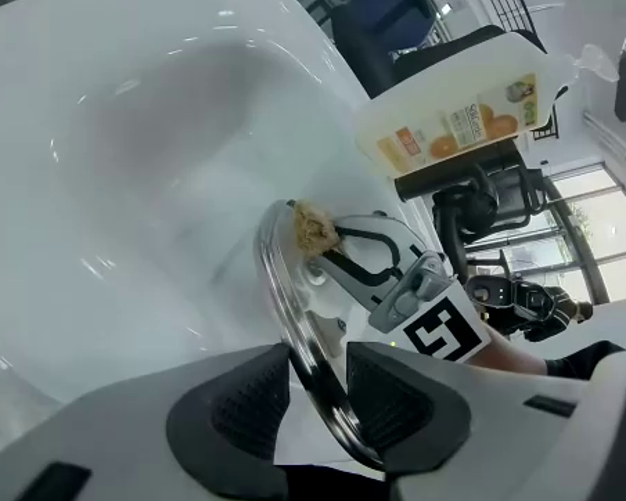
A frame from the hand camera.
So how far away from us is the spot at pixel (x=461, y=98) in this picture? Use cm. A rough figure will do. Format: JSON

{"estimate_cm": 14}

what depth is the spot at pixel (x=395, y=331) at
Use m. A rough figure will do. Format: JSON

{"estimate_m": 0.18}

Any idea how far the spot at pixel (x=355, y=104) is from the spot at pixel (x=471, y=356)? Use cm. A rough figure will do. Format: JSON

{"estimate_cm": 32}

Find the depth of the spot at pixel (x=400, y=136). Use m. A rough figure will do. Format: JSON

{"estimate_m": 0.19}

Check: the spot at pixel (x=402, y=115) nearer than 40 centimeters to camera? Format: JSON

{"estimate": true}

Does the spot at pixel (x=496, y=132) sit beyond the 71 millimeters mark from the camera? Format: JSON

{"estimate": true}

